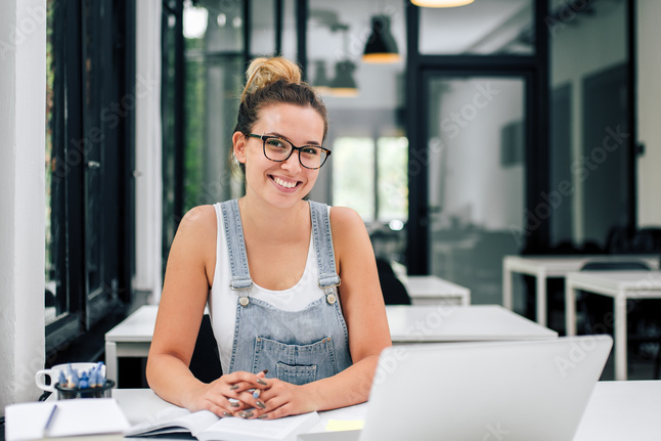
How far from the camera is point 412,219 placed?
20.1 ft

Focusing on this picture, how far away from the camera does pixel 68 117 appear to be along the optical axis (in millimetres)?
2676

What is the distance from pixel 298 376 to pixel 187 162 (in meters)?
4.41

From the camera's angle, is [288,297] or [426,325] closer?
[288,297]

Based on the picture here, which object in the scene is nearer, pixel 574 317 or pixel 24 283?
pixel 24 283

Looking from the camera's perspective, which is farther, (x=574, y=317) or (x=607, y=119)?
(x=607, y=119)

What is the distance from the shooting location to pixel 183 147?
5.87 meters

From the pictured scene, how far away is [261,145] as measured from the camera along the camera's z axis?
5.43ft

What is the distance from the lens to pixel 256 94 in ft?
5.72

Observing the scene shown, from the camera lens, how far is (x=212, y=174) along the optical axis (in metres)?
5.88

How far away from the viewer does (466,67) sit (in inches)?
242

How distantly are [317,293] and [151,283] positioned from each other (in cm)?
247

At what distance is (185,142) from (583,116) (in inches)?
126

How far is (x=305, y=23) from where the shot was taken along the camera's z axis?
598 centimetres

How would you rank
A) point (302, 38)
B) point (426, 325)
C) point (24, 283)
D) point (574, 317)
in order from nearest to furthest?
point (24, 283), point (426, 325), point (574, 317), point (302, 38)

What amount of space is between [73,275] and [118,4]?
1.45 m

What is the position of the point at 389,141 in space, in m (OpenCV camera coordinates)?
(0.47, -0.63, 6.14)

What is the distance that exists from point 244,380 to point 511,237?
525 cm

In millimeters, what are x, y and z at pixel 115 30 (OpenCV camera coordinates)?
(-988, -872, 3489)

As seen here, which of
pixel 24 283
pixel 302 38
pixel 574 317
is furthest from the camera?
pixel 302 38

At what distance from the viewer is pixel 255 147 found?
5.48ft

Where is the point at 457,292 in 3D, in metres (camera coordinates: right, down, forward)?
(0.58, 0.32, 3.54)

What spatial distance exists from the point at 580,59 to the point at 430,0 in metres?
1.83
